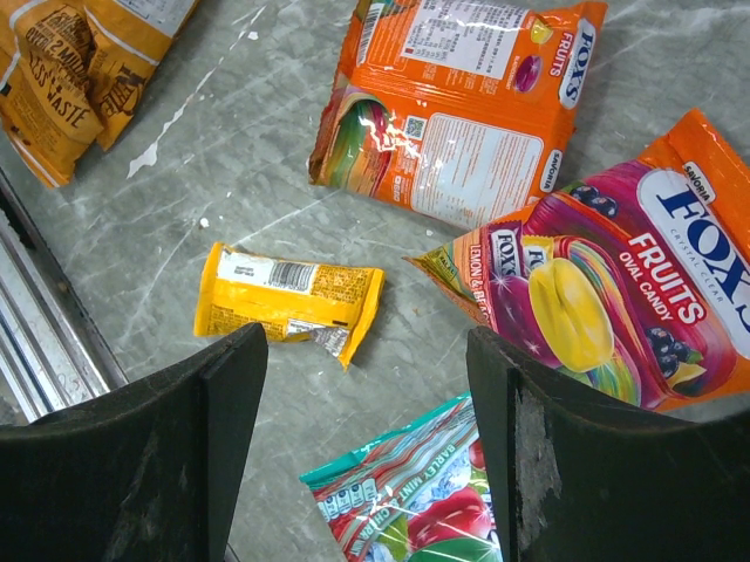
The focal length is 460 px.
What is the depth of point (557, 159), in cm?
24.0
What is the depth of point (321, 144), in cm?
28.9
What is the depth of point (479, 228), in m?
0.235
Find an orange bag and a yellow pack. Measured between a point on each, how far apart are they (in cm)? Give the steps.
Orange bag: pixel (447, 122), depth ≈ 25.0 cm
Yellow pack: pixel (321, 303), depth ≈ 28.4 cm
Gap across the image ≈ 12.4 cm
Depth gap = 28.4 - 25.0 = 3.4 cm
Straight-line distance = sqrt(gap across the image^2 + depth gap^2) = sqrt(12.4^2 + 3.4^2) = 12.9 cm
